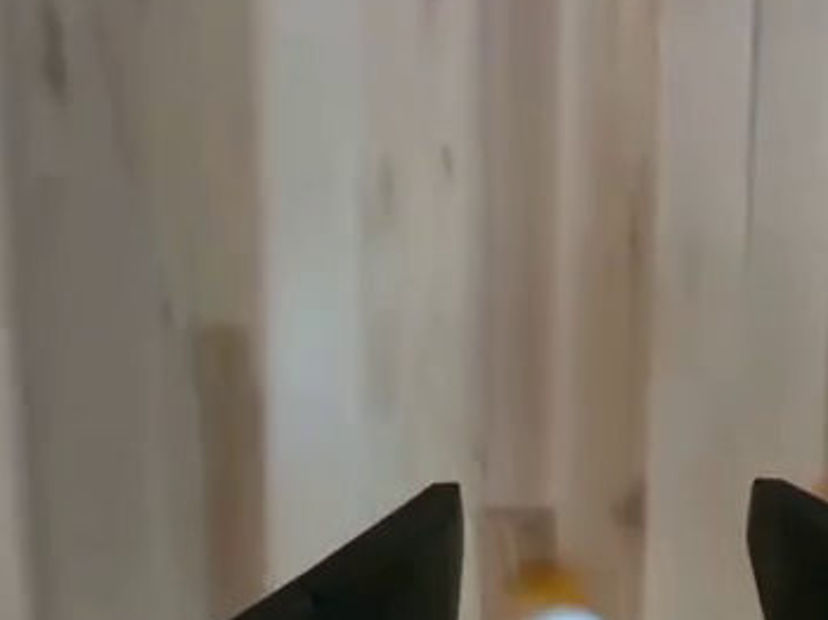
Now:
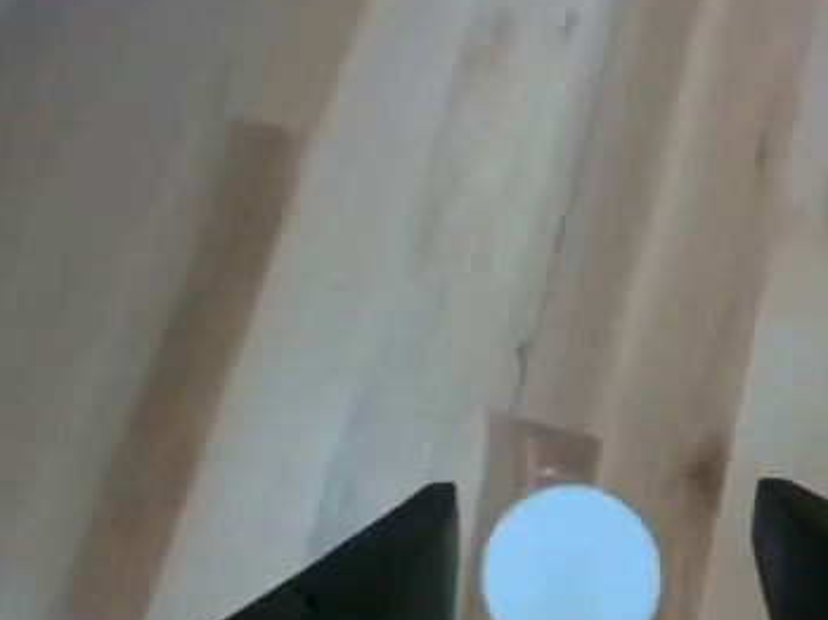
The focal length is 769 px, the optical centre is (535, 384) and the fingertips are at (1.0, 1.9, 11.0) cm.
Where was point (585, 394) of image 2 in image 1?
[534, 473]
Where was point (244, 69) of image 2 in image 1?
[182, 276]
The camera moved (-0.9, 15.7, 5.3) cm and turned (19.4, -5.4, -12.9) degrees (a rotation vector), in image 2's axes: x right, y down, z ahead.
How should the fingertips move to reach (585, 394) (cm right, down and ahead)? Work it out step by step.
Same point in image 1: (534, 473)
Lens distortion: small
Corrected for the turn = (534, 473) rotated by (-19.4, 5.4, 12.9) degrees = (557, 763)
Parallax in y = 763 − 394 = 369 px
Pixels from centre = 763 − 384 = 379 px
Depth = (focal length × move down − pixels from centre × move ahead) / parallax = (769 × 15.7 − 379 × 5.3) / 369 = (12073.3 − 2008.7) / 369 = 10064.6 / 369 = 27.3 cm
Right of the camera = (x − centre x) × depth / focal length = (585 − 535) × 27.3 / 769 = 1.8 cm
Down from the camera = (y − centre y) × depth / focal length = (394 − 384) × 27.3 / 769 = 0.4 cm
From the fingertips = (right, down, depth) − fingertips = (1.8, 0.4, 27.3) − (1.0, 1.9, 11.0) = (0.8, -1.5, 16.3) cm
If I closed now, would that point be between the fingertips? no
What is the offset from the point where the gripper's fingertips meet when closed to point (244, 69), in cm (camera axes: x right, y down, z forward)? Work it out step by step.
Same point in image 1: (182, 276)
Lens distortion: small
Corrected for the turn = (182, 276) rotated by (-19.4, 5.4, 12.9) degrees = (271, 470)
Parallax in y = 470 − 69 = 401 px
Pixels from centre = 470 − 384 = 86 px
Depth = (focal length × move down − pixels from centre × move ahead) / parallax = (769 × 15.7 − 86 × 5.3) / 401 = (12073.3 − 455.8) / 401 = 11617.5 / 401 = 29.0 cm
Right of the camera = (x − centre x) × depth / focal length = (244 − 535) × 29.0 / 769 = -11.0 cm
Down from the camera = (y − centre y) × depth / focal length = (69 − 384) × 29.0 / 769 = -11.9 cm
From the fingertips = (right, down, depth) − fingertips = (-11.0, -11.9, 29.0) − (1.0, 1.9, 11.0) = (-12.0, -13.8, 18.0) cm
If I closed now, would that point be between the fingertips? no
